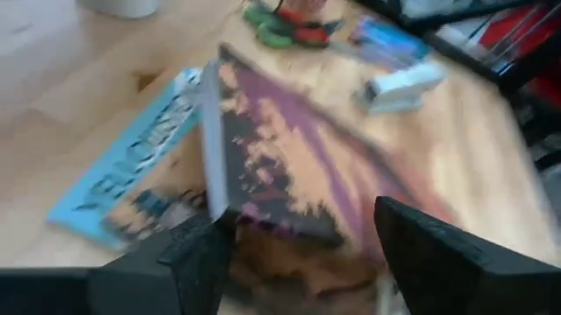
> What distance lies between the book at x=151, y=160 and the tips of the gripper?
128 millimetres
